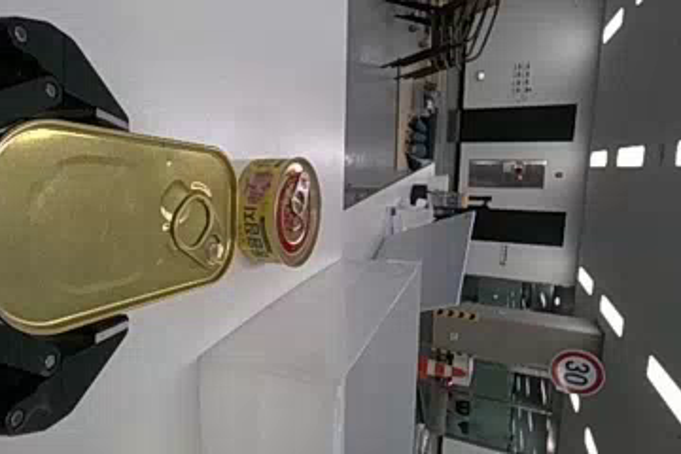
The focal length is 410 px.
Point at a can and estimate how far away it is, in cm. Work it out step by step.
Location: (279, 182)
Edges: (279, 159), (279, 261)
Span in the image = 261 − 159 = 102 px
True span ≈ 6.7 cm
Depth = focal length × true span ÷ span in the image = 410 × 6.7 ÷ 102 = 26.9 cm
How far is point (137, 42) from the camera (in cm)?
21.0
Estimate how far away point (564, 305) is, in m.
9.246
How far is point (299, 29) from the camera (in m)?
0.371
